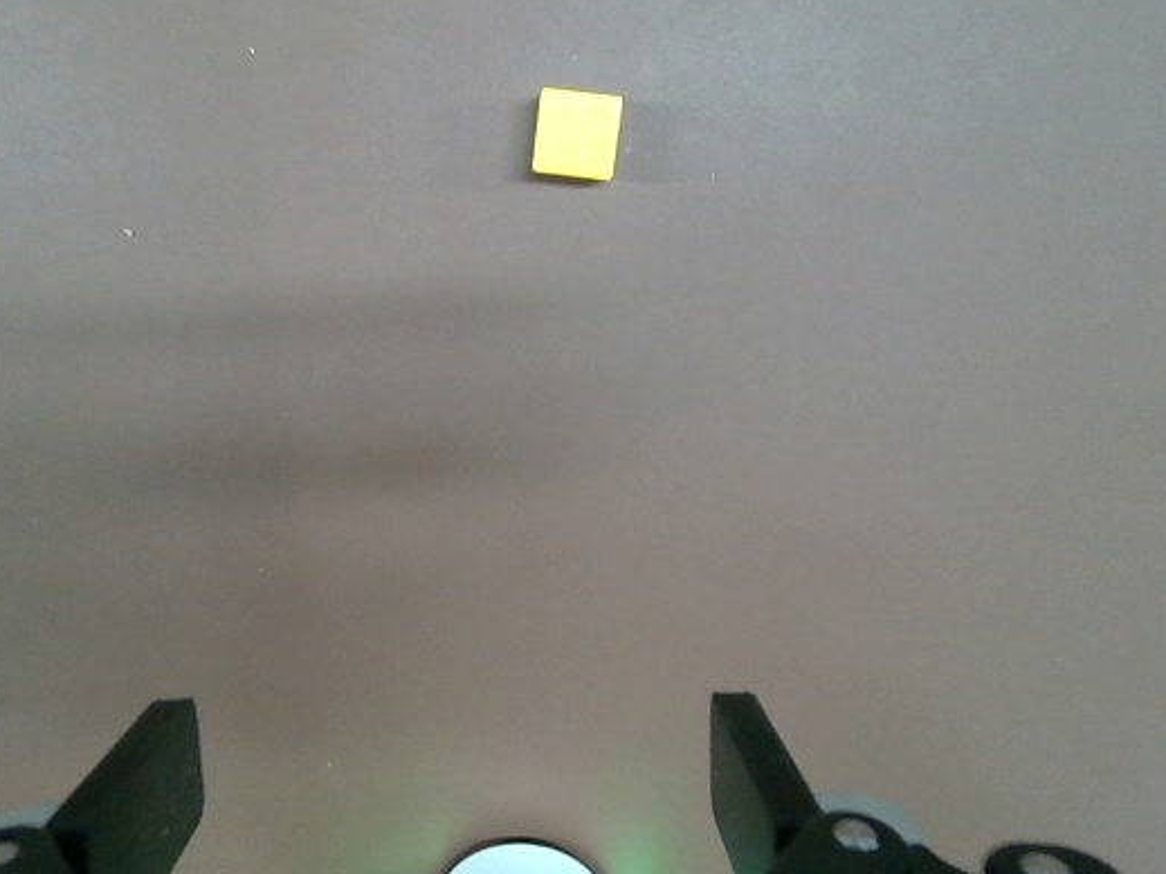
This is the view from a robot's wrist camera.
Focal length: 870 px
Question: Is the breadth of the block located at x=576, y=142 smaller than 10 cm?
1) Yes
2) No
Answer: 1

Question: From this vantage point, how far off is the block located at x=576, y=142?
1) 86.0 cm
2) 53.2 cm
Answer: 2

